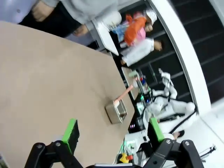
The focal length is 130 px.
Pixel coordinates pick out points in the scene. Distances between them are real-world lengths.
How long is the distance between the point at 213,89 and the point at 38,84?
18.094 ft

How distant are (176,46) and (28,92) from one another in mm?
4910

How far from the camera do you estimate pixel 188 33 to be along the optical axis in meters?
3.803

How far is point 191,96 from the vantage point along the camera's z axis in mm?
4358

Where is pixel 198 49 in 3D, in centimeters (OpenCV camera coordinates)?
(322.0, -135.1, 380.7)

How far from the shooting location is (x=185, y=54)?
4.069 meters

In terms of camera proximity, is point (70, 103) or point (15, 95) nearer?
point (15, 95)

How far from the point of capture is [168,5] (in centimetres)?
376.5

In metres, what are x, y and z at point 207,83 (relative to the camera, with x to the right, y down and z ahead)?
(3.685, -0.109, 3.926)

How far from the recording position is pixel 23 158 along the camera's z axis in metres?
0.182

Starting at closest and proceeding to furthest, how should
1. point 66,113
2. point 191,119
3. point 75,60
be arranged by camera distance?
point 66,113 → point 75,60 → point 191,119

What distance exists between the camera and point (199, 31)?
11.939 ft

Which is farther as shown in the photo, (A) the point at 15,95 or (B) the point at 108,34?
(B) the point at 108,34

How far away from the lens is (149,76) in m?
4.902

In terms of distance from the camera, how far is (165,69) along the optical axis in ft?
15.558

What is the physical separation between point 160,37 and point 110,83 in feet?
14.937

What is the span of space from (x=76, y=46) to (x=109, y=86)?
1.146 ft
